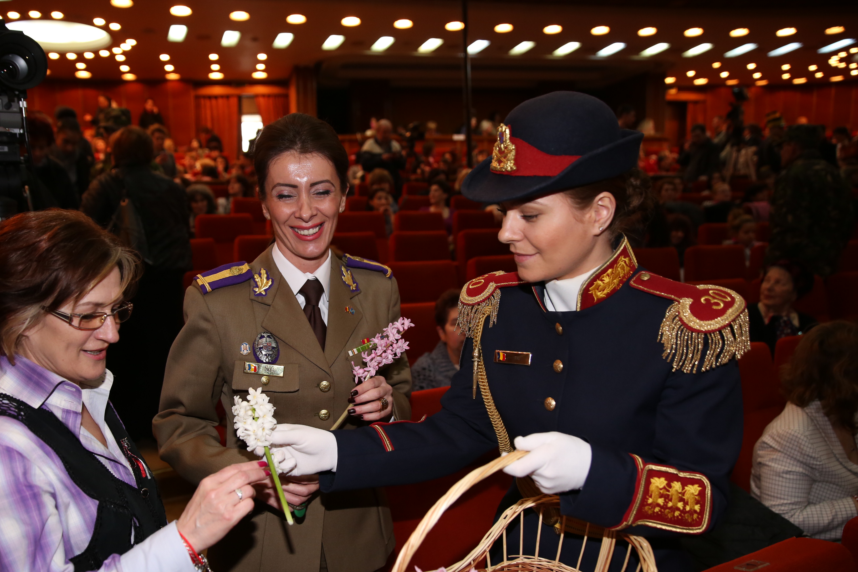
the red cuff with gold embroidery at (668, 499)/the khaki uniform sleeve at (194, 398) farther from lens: The khaki uniform sleeve.
